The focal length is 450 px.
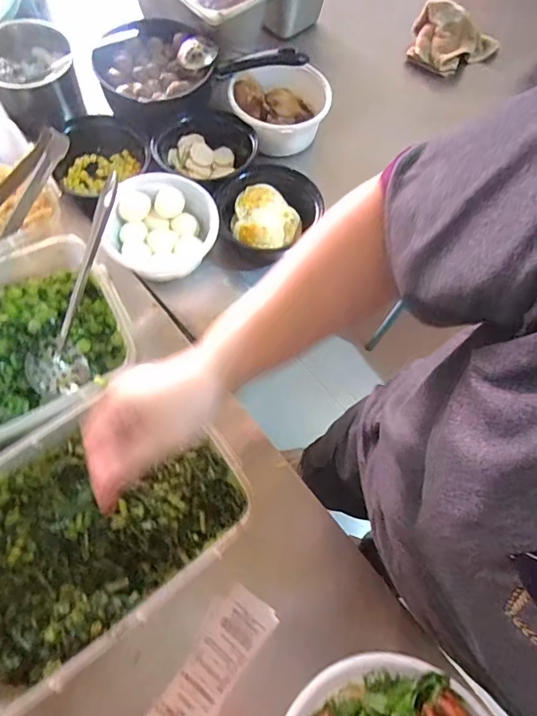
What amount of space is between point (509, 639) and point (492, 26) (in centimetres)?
129.9

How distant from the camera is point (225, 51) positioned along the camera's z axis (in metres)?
0.844

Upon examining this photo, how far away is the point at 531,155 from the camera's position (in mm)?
206

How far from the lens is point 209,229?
0.673m

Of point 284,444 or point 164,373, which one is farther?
point 284,444

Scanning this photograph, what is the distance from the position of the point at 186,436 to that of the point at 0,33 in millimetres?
781

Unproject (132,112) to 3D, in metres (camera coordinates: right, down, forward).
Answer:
(-0.217, -0.392, 0.715)

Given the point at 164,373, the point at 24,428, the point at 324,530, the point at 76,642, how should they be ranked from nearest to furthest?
the point at 164,373
the point at 76,642
the point at 24,428
the point at 324,530

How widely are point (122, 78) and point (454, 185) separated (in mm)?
708

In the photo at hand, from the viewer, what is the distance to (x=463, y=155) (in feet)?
0.852

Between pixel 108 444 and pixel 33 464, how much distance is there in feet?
0.679

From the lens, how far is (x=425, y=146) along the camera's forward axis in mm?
302

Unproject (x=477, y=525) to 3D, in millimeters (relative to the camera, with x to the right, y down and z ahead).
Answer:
(116, 92, 247)

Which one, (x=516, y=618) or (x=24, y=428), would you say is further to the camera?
(x=24, y=428)

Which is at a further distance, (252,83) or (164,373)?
(252,83)

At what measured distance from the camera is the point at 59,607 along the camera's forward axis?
427 mm

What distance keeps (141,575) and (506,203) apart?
0.454 meters

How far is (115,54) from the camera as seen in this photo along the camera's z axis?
2.462 feet

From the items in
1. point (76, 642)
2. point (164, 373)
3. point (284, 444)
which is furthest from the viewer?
point (284, 444)

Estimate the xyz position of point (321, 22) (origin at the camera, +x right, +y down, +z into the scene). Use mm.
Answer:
(106, -673, 896)

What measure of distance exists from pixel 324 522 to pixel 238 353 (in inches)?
12.24

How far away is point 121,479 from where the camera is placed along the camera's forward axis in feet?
1.026

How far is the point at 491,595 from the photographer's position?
0.252 meters
